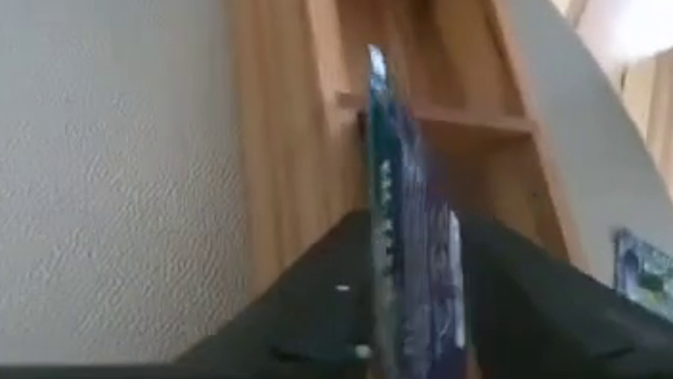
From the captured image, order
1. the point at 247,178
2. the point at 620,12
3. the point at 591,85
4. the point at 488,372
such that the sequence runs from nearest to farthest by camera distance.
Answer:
the point at 488,372
the point at 247,178
the point at 591,85
the point at 620,12

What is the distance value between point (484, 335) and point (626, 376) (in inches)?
1.50

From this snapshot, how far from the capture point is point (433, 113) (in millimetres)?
161

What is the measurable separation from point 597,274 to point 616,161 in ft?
0.213

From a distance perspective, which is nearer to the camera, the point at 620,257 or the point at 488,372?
the point at 488,372

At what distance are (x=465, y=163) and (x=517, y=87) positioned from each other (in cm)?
2.8

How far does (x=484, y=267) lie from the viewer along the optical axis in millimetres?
93

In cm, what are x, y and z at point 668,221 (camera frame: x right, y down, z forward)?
(15.7, 1.5, 28.9)

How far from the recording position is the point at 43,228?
0.491ft

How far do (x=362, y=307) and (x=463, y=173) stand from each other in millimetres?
116

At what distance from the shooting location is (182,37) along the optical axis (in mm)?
187

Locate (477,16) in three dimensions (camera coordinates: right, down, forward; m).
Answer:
(0.047, -0.057, 0.200)

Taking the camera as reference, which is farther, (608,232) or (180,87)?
(608,232)

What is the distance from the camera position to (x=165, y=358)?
15.3 cm

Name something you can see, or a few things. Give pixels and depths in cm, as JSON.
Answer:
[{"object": "dark navy packet", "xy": [408, 224], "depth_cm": 11.0}]

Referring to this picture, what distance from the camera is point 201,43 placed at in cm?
19.0

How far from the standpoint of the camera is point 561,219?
0.169 metres

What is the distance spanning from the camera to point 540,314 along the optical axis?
2.87 inches
